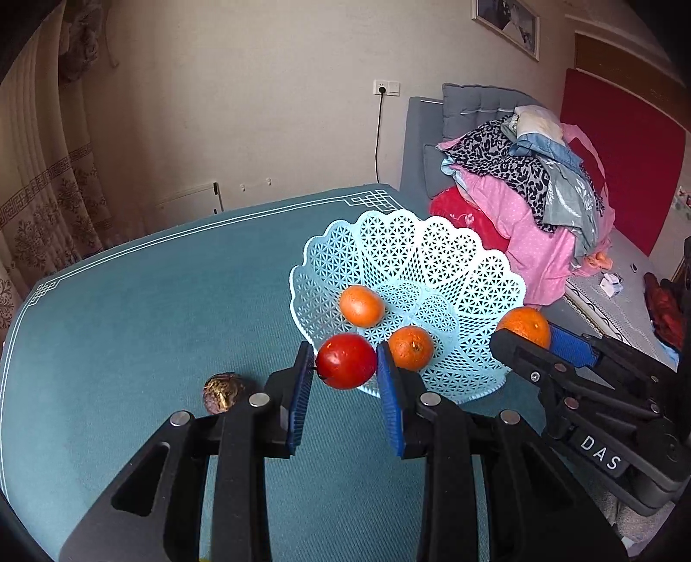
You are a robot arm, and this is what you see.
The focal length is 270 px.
(1) Is the red tomato seen at <347, 361> more distant from the camera than 80 millimetres? (Y/N)
Solution: Y.
(2) Depth estimate for the surface at <273, 169>, please. Answer in mm. No need to be exact. Say it as you would aloud.
Solution: One thousand two hundred sixty-four millimetres.
(3) Tell me the distance from the viewpoint to the surface at <496, 225>. Answer in mm. No need to be exact. Say it as you would aloud.
Solution: One thousand one hundred twenty-six millimetres.
(4) is the surface at <561, 228> more distant from the lens than the surface at <124, 248>
(Y/N)
Solution: Y.
(5) Straight-line distance, the red tomato seen at <347, 361> to the surface at <501, 91> (mm)? No need to be exact. Say it as you would aloud.
Solution: Two thousand one hundred fifteen millimetres.
(6) How far are the surface at <273, 169> and the surface at <124, 248> from each other (mm)? No need to be exact. Say it as you would aloud.
Solution: One thousand seventy-two millimetres.
(7) Estimate how far from the lens the surface at <217, 177> is. Answer in mm. No need to be exact. Say it as you would aloud.
Solution: One thousand one hundred fifty-two millimetres.
